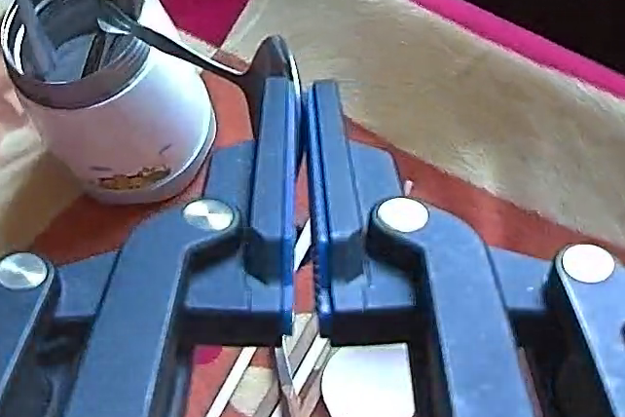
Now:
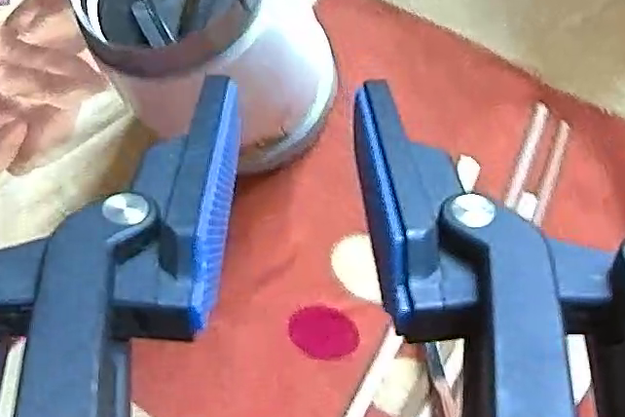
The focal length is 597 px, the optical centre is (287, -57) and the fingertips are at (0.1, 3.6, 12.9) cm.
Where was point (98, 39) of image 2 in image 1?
[24, 78]
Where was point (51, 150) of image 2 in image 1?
out of view
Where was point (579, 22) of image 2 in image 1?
[426, 96]
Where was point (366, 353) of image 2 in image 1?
[227, 360]
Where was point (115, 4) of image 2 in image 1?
[35, 51]
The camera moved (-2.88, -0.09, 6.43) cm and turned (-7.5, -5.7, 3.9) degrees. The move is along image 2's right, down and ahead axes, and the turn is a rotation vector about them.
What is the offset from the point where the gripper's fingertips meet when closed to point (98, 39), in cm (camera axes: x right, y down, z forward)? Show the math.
Match in image 1: (24, 78)
Lens distortion: too large to triangulate
Depth ≈ 21.9 cm
Right of the camera ≈ -7.2 cm
Down from the camera ≈ 3.7 cm
Offset = (right, down, depth) - fingertips = (-7.2, 3.7, 21.9) - (0.1, 3.6, 12.9) = (-7.3, 0.1, 9.0) cm
Between the fingers? no
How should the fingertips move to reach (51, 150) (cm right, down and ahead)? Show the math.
Match in image 1: out of view, so can't triangulate
Depth ≈ 32.7 cm
Right of the camera ≈ -14.4 cm
Down from the camera ≈ 12.6 cm
Offset = (right, down, depth) - fingertips = (-14.4, 12.6, 32.7) - (0.1, 3.6, 12.9) = (-14.5, 9.0, 19.8) cm
Between the fingers? no
